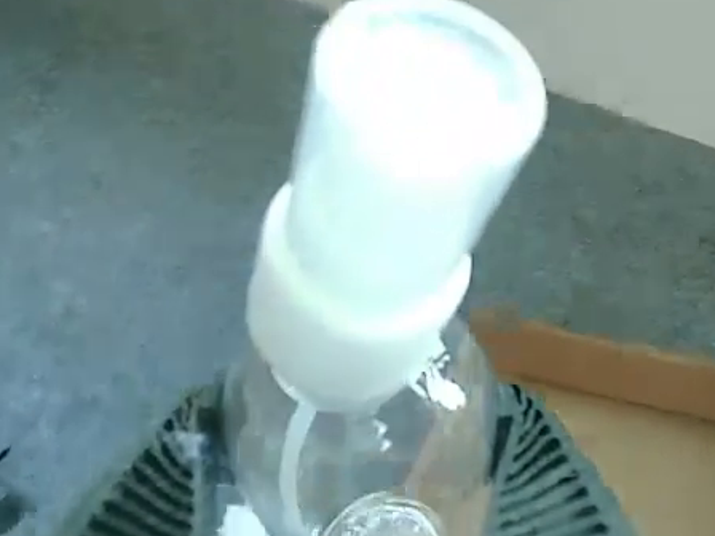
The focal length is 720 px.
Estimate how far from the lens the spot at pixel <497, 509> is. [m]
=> It's roughly 0.094 m from the lens.
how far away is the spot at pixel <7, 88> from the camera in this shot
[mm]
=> Its depth is about 495 mm.
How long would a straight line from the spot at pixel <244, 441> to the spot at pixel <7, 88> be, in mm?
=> Somewhere around 465 mm.
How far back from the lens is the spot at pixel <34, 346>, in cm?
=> 37.0 cm.
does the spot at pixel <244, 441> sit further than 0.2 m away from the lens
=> no
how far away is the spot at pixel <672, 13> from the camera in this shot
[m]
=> Somewhere near 0.380 m.
